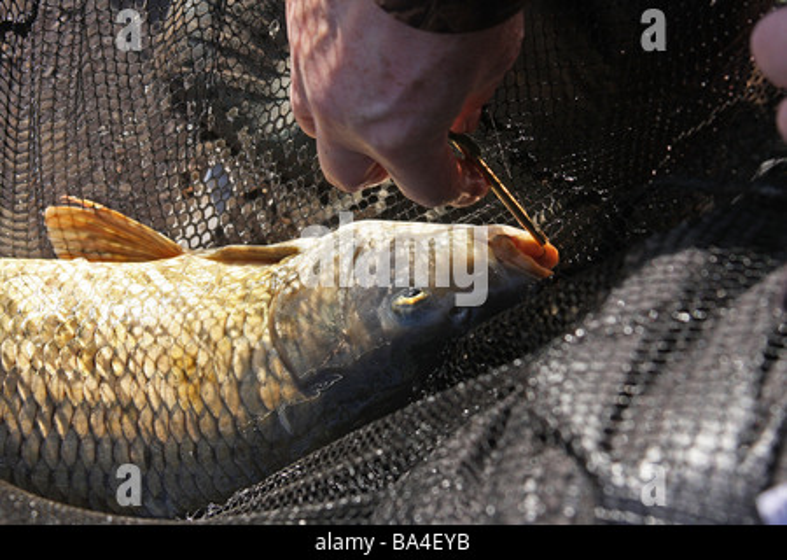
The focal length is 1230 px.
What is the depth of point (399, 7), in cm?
44.5
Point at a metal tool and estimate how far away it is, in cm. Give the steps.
Position in the image: (497, 184)
Endpoints: (453, 133), (544, 244)
Size in pixels = √((544 − 453)² + (244 − 133)²) = 144 px
Real size ≈ 6.2 cm
Distance from the camera = focal length × real size ÷ size in pixels = 1230 × 6.2 ÷ 144 = 53.0 cm
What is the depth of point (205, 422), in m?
0.61
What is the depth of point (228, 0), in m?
0.67
